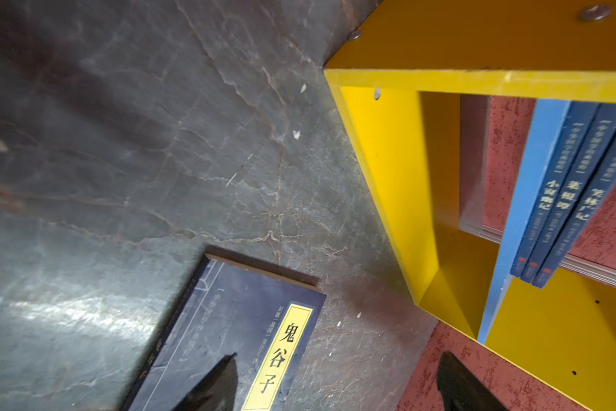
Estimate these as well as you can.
Which way should I jog the tool to line it up with the navy book at pixel (x=611, y=111), left or right? Tell me briefly.
Hmm, right.
From the wrist camera view, how far is the yellow label from the fingertips in m? Answer in a sentence.
It's 0.163 m.
fingertips to the navy book at pixel (x=611, y=111), forward component along the tool axis only in m? Tell me briefly.
0.056 m.
